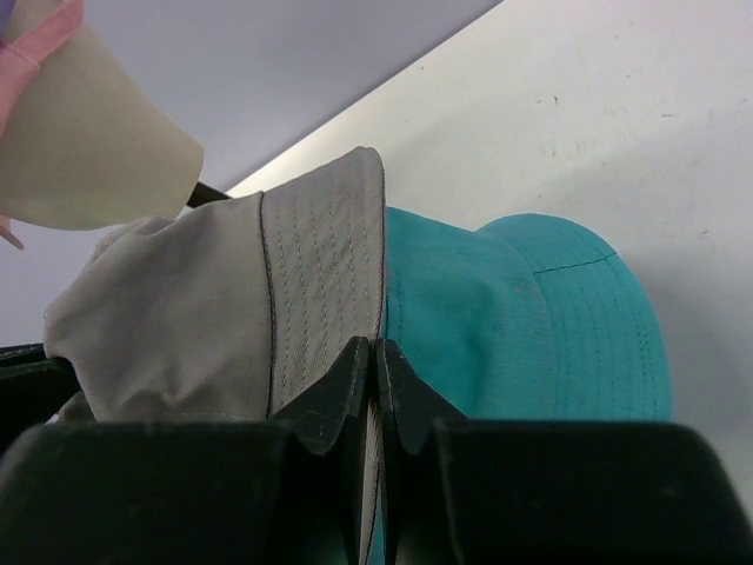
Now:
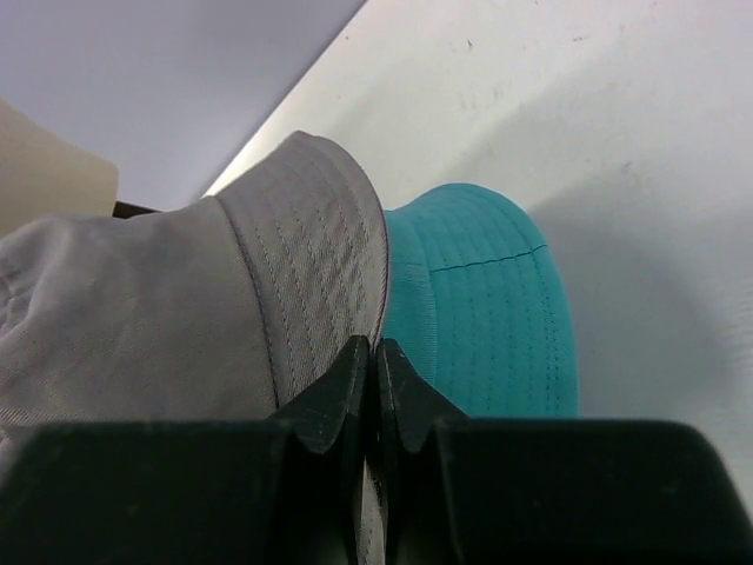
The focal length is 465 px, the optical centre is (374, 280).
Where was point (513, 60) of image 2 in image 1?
[599, 121]
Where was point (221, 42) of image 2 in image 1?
[301, 48]
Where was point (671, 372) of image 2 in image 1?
[732, 418]
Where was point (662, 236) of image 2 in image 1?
[734, 298]
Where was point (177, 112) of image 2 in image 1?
[236, 103]
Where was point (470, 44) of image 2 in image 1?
[555, 98]
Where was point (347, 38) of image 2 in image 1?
[423, 68]
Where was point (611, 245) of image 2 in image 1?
[682, 299]
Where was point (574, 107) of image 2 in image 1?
[657, 174]
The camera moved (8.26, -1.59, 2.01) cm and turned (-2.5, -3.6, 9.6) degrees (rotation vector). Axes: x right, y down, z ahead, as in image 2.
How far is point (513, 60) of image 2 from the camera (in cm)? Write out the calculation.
Match in image 1: (599, 121)
Lens distortion: small
Without the rotation = (599, 121) rotated by (2.5, 3.6, -9.6) degrees = (607, 53)
Disparity in x = 607 - 513 = 94 px
Pixels from centre = 607 - 374 = 233 px
Depth = (focal length * move right - pixels from centre * move ahead) / disparity = (465 * 8.26 - 233 * 2.01) / 94 = (3840.9 - 468.33) / 94 = 3372.57 / 94 = 35.9 cm
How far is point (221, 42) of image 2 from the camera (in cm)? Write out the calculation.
Match in image 1: (301, 48)
Lens distortion: small
Without the rotation = (301, 48) rotated by (2.5, 3.6, -9.6) degrees = (290, 38)
Disparity in x = 290 - 221 = 69 px
Pixels from centre = 290 - 374 = -84 px
Depth = (focal length * move right - pixels from centre * move ahead) / disparity = (465 * 8.26 - (-84) * 2.01) / 69 = (3840.9 - (-168.84)) / 69 = 4009.74 / 69 = 58.1 cm
